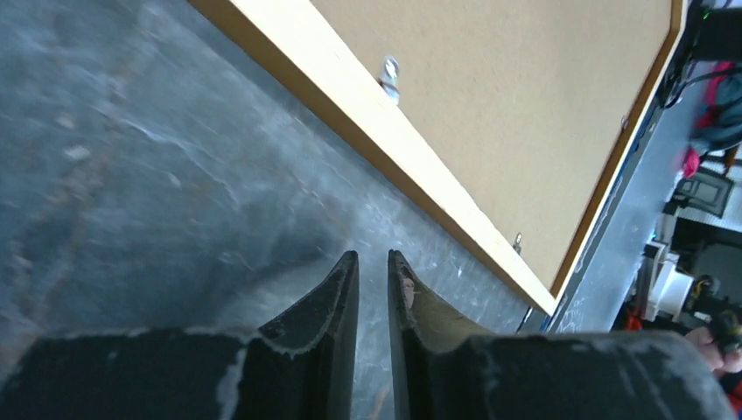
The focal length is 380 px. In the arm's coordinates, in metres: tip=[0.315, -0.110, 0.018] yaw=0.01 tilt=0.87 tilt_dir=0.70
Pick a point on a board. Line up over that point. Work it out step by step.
Board: at (527, 76)
Going straight down, the gripper lands at: (351, 247)
Error right in the image ~ 0.123 m
Error up in the image ~ 0.066 m
Image right, in the arm's axes = (cos(yaw), sin(yaw)) = (cos(0.01), sin(0.01)) = (1.000, 0.010)
Image up, in the arm's axes = (-sin(yaw), cos(yaw)) = (-0.010, 1.000)
Move = error right * image right + error up * image up = 0.123 * (1.000, 0.010) + 0.066 * (-0.010, 1.000) = (0.122, 0.067) m
Goal = tip + move = (0.315, -0.110) + (0.122, 0.067) = (0.437, -0.043) m
Length of the move = sqrt(0.122**2 + 0.067**2) = 0.139 m
Lined up to begin with (within 0.02 m)? 0.139 >= 0.02, so no
